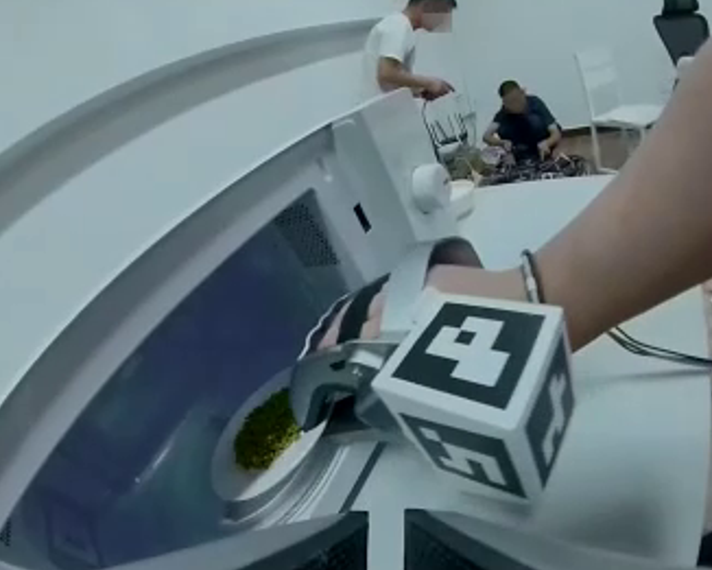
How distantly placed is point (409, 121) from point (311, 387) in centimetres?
21.8

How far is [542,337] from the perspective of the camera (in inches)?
4.53

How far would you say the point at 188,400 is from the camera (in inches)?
16.25

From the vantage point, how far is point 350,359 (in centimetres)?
16.9

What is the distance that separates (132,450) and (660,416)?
1.862 ft

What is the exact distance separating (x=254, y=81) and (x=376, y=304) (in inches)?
65.82

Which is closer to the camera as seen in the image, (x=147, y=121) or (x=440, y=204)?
(x=440, y=204)

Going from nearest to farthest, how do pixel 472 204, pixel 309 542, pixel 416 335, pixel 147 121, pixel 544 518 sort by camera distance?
pixel 309 542, pixel 416 335, pixel 544 518, pixel 472 204, pixel 147 121

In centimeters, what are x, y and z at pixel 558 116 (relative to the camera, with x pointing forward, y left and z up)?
(274.1, -185.9, 168.8)

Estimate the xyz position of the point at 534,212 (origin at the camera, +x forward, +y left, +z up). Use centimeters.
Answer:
(50.5, -29.0, 12.8)

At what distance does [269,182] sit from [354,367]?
0.123 meters

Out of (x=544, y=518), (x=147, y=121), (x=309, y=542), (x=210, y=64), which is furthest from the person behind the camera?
(x=210, y=64)

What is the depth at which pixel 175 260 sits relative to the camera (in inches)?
6.32

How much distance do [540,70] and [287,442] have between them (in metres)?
3.595

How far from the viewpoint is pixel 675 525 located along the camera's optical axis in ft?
0.389

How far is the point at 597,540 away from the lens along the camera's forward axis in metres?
0.141

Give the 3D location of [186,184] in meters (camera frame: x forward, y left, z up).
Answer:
(1.232, 0.652, 0.403)

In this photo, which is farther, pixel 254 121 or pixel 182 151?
pixel 254 121

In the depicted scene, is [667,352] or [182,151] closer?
[667,352]

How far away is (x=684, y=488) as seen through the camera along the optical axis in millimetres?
133

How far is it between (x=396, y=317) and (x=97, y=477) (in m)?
0.417

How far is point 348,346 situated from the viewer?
0.172 metres

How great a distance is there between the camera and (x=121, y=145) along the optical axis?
41.44 inches
